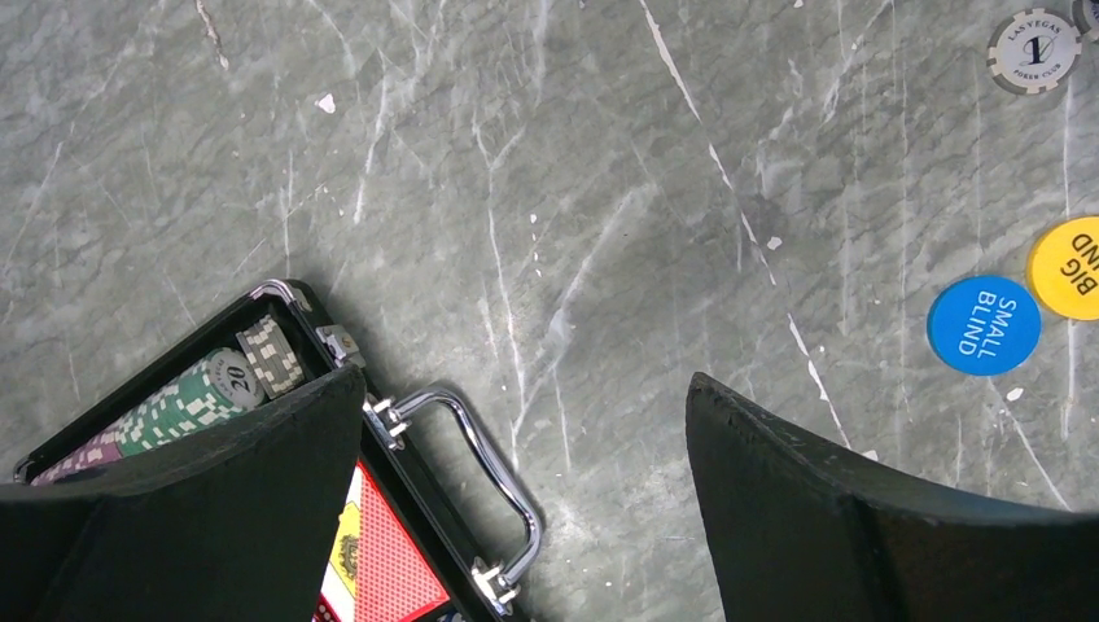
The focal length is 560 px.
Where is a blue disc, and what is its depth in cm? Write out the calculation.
Position in the image: (983, 318)
Endpoints: (984, 275), (984, 375)
Apparent size = 375 - 275 = 100 px
Real size: about 5.0 cm
Distance = focal length * real size / apparent size = 560 * 5.0 / 100 = 28.0 cm
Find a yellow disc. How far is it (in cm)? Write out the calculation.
Position in the image: (1063, 266)
Endpoints: (1062, 223), (1062, 315)
Apparent size = 315 - 223 = 92 px
Real size: about 4.5 cm
Distance = focal length * real size / apparent size = 560 * 4.5 / 92 = 27.4 cm
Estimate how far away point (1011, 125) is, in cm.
27.3
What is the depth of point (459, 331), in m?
0.32
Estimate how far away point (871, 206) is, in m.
0.28
